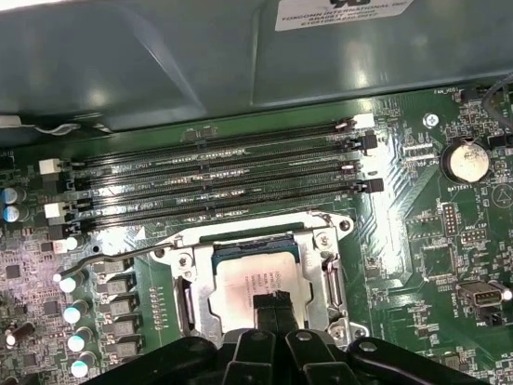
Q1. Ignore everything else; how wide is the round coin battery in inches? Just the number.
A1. 1.0

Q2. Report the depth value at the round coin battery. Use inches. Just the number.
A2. 7.2

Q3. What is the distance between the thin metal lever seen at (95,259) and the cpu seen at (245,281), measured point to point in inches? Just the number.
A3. 3.0

